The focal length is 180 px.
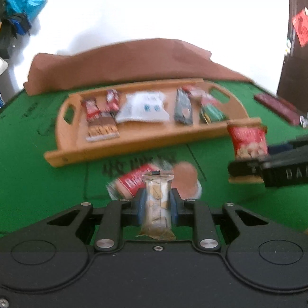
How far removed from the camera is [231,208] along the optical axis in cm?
8.7

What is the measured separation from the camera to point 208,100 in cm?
35.0

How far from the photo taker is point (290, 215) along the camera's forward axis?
0.17 meters

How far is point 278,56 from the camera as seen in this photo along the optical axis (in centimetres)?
104.1

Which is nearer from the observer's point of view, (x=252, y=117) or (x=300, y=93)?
(x=252, y=117)

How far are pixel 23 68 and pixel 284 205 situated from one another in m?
1.36

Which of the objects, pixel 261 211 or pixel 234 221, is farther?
pixel 261 211

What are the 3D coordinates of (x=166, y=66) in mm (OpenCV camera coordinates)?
(41, -311, 569)

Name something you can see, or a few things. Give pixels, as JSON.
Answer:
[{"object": "small tan wafer packet", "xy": [157, 208]}]

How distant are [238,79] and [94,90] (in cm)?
52.8

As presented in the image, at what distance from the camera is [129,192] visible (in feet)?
0.67

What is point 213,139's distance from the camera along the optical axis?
0.973 feet

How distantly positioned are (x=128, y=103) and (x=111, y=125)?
0.06 meters

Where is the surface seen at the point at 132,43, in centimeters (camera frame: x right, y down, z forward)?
(-8.0, -40.7, 56.3)

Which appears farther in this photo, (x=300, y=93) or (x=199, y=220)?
(x=300, y=93)

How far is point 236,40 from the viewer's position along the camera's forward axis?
94.9 cm

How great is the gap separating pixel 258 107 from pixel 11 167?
0.59 metres

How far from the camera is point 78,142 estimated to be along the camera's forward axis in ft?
0.92
